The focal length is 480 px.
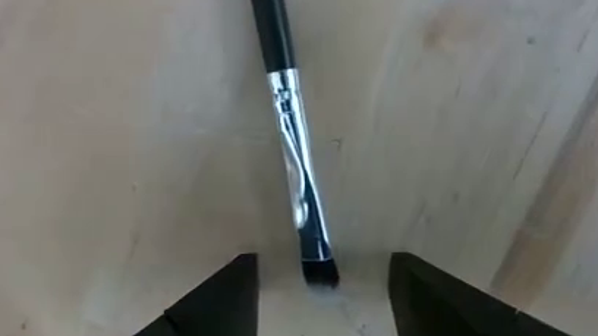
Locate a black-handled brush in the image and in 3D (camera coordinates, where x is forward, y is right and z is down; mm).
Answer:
[286,110], at (89, -2, -10)

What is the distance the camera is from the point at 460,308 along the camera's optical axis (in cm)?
7.6

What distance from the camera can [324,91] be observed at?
90 mm

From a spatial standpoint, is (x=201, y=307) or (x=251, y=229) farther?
(x=251, y=229)

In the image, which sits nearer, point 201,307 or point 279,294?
point 201,307

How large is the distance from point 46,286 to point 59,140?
0.032m

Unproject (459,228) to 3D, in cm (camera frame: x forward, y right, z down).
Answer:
(9.5, 3.2, 1.2)

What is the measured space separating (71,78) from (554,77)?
0.090m

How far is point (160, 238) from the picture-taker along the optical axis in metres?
0.096

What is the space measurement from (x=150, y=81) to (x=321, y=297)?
55 millimetres

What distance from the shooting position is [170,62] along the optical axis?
0.089 m

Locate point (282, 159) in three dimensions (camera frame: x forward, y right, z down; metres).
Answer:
(0.092, -0.003, -0.002)

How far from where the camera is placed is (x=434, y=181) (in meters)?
0.093

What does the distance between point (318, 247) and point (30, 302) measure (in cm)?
6.3

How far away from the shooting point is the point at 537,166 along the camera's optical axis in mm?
92

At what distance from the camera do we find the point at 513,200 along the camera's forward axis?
9.4 cm

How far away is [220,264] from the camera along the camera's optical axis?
97 millimetres
